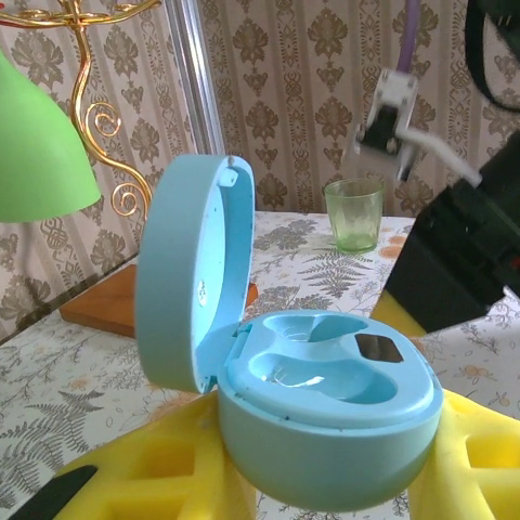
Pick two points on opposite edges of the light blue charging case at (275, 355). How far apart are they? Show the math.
True size ~ 6.5 cm
Edge pixels: (148, 217), (400, 491)
Size in the image = sqrt((400 - 148)**2 + (491 - 217)**2) = 372 px
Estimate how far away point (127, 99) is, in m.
0.652
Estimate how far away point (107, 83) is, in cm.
61.5
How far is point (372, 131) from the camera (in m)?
0.226
